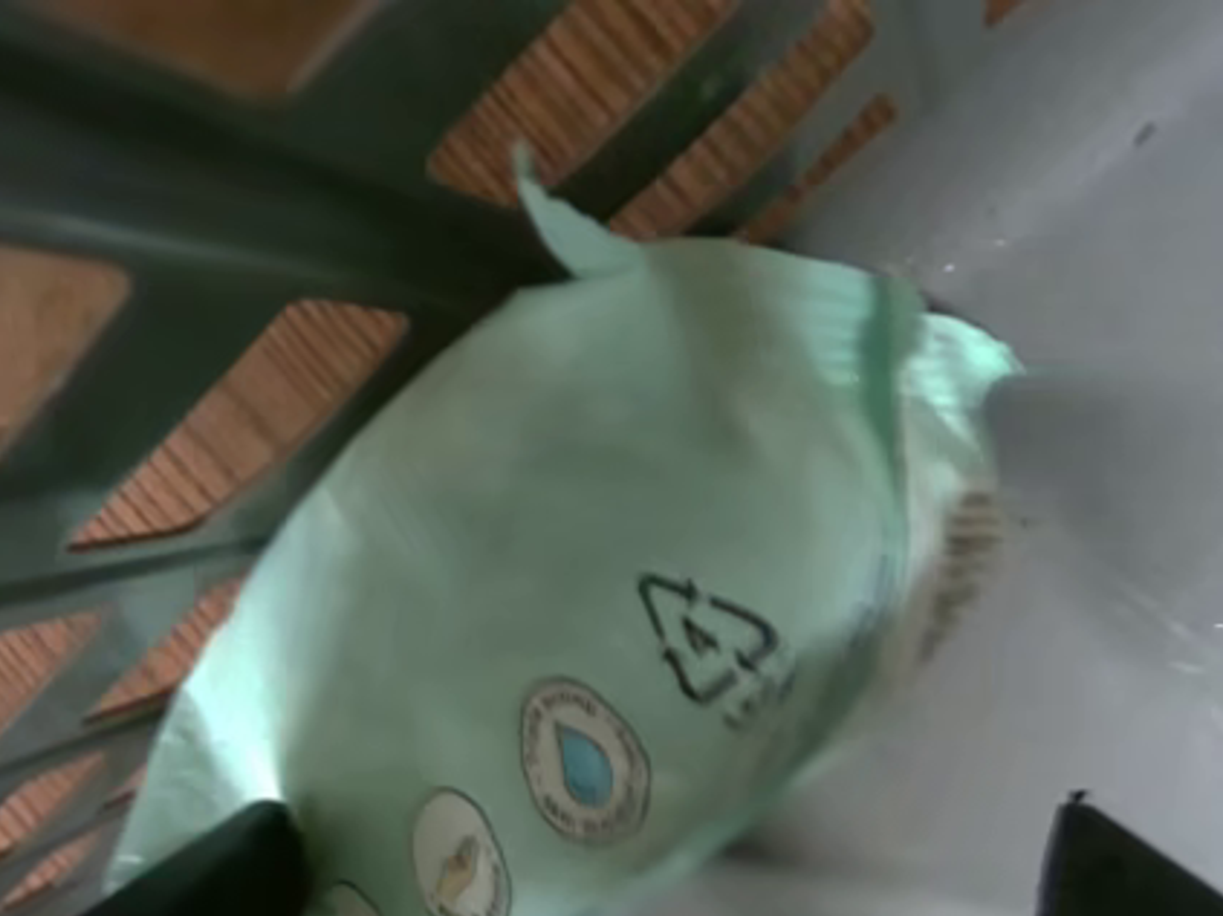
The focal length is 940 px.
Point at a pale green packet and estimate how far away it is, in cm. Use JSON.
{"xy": [594, 590], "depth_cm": 8.4}
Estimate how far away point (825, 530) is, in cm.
8.5
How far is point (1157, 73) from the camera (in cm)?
10.4
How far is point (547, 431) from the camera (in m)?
0.086
